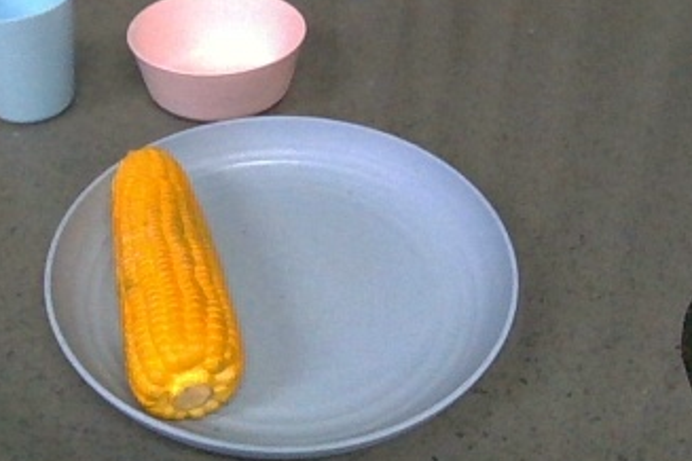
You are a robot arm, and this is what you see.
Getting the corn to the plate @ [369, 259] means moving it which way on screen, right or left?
right
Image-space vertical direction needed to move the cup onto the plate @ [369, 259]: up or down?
down
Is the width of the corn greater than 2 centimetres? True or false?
true
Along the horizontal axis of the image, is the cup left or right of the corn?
left
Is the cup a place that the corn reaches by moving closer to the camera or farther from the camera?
farther
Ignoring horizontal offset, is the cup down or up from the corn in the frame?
up
